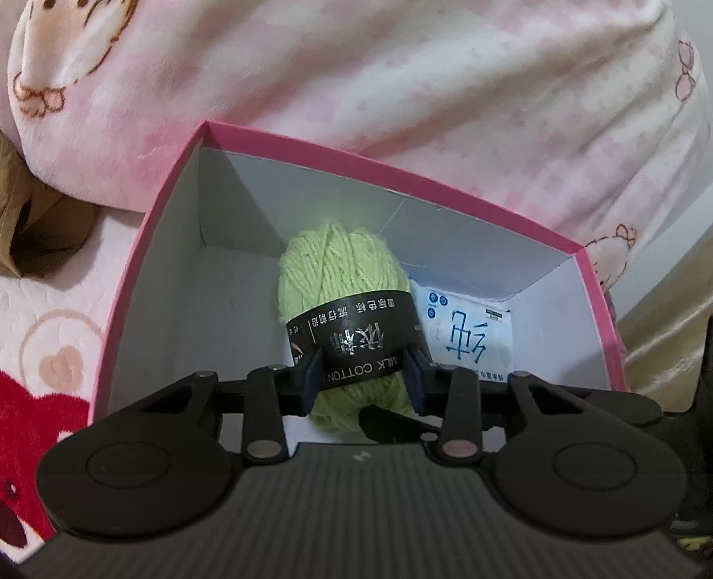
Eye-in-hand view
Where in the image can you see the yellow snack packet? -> Not in frame
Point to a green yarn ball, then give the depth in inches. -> (x=338, y=285), 6.4 inches
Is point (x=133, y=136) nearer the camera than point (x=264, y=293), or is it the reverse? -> point (x=133, y=136)
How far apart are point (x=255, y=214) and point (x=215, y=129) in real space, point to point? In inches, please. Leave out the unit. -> 2.5
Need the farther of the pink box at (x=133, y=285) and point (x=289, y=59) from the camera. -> point (x=289, y=59)
